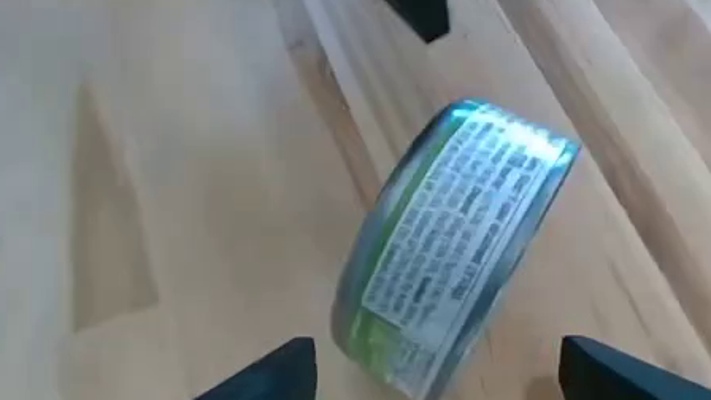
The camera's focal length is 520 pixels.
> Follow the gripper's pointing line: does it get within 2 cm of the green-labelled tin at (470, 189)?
no
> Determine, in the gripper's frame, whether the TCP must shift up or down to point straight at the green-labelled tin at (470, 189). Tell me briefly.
Shift up.
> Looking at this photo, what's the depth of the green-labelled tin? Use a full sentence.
In camera coordinates, the green-labelled tin has a depth of 12 cm.
